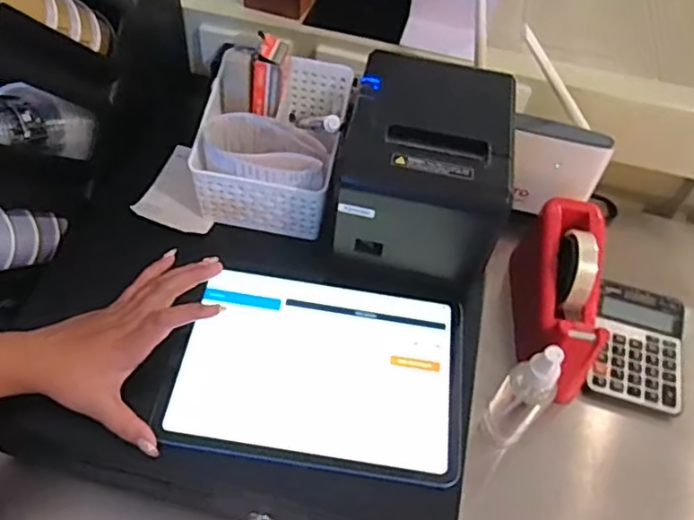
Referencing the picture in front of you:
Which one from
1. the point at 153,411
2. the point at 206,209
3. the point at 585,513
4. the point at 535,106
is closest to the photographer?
the point at 153,411

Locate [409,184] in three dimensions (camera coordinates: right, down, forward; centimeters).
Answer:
(5.1, -6.2, 49.9)

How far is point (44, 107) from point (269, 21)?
0.966 feet

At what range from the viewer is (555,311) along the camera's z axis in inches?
25.00

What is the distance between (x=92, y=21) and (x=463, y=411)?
1.687 feet

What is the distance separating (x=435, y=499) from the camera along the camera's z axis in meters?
0.48

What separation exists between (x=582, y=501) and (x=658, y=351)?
728 mm

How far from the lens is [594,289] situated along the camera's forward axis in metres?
0.63

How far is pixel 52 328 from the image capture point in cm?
48.4

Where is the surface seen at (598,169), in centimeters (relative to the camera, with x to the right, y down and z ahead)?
(28.4, -10.2, 69.0)

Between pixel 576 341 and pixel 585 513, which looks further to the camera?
pixel 585 513

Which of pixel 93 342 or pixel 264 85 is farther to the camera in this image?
pixel 264 85

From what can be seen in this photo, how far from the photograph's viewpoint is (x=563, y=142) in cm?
68.3

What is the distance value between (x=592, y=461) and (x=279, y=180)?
1.01 meters

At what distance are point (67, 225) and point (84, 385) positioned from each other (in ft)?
0.79

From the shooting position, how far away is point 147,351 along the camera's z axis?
1.609 feet

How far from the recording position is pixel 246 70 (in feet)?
1.92

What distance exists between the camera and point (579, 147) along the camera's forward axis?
674 mm

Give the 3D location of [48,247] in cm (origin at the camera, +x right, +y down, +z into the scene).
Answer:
(-30.7, -1.3, 62.3)

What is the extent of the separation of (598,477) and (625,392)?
0.70 meters

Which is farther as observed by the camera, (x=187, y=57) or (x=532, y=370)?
(x=187, y=57)

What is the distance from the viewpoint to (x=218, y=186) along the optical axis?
0.57 metres

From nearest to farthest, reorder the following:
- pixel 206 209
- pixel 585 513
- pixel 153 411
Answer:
1. pixel 153 411
2. pixel 206 209
3. pixel 585 513
